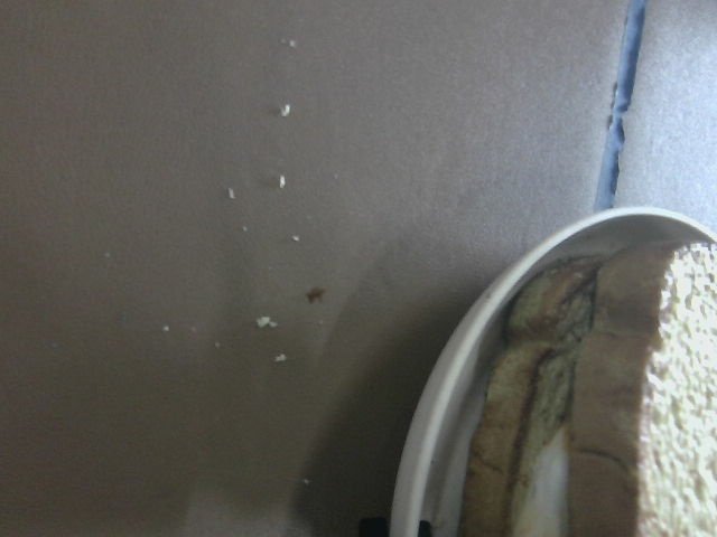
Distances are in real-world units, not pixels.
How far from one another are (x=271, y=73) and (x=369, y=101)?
0.028 metres

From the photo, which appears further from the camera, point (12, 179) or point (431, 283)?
point (431, 283)

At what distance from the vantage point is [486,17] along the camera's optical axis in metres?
0.163

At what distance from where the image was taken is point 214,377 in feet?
0.423

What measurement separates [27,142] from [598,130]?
18.0cm

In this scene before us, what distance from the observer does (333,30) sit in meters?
0.139

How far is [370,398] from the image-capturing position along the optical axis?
0.497ft

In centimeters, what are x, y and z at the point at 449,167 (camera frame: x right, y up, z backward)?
(2.8, 3.2, -15.9)

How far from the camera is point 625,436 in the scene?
0.130 meters

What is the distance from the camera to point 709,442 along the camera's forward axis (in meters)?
0.145

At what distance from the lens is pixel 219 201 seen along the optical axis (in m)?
0.127

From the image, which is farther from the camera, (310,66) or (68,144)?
(310,66)

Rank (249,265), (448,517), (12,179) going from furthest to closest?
(448,517), (249,265), (12,179)

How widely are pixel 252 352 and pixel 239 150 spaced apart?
5.1cm

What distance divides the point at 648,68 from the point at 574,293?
11.2cm

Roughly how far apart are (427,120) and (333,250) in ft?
0.161

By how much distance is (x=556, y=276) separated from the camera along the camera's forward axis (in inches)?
6.23

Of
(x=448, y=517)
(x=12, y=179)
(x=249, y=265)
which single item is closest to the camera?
(x=12, y=179)

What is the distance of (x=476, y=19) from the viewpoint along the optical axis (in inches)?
6.34

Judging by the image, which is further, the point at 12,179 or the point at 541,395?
the point at 541,395

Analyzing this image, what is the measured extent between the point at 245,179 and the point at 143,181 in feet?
0.078

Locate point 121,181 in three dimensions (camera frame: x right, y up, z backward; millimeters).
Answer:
(-54, 20, -118)

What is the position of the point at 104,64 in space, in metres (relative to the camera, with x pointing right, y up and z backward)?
(-0.056, 0.046, -0.115)
